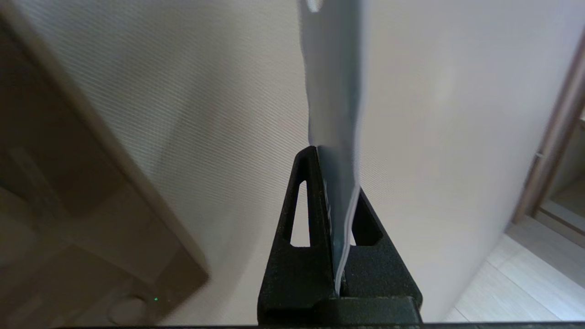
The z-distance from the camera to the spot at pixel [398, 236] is 15 in.
